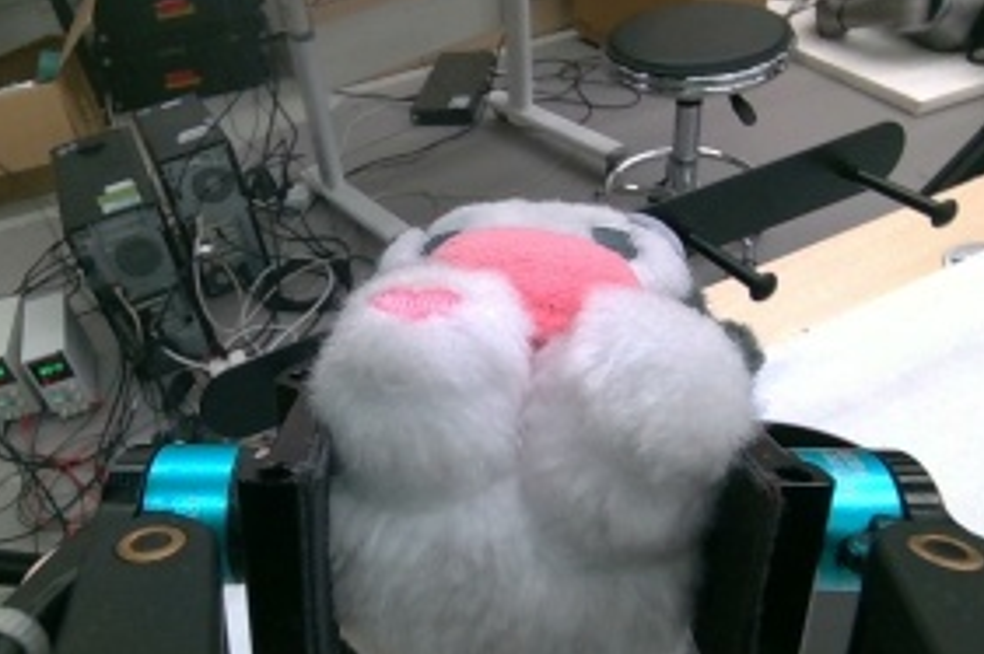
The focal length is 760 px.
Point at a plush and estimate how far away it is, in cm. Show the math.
Position in the image: (534, 379)
Endpoints: (308, 396), (708, 514)
Size in pixels = √((708 - 308)² + (514 - 396)²) = 417 px
Actual size ≈ 4.7 cm
Distance from the camera = focal length × actual size / size in pixels = 760 × 4.7 / 417 = 8.6 cm
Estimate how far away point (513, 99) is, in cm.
205.8
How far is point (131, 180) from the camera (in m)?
1.382
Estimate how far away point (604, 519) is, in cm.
8.1
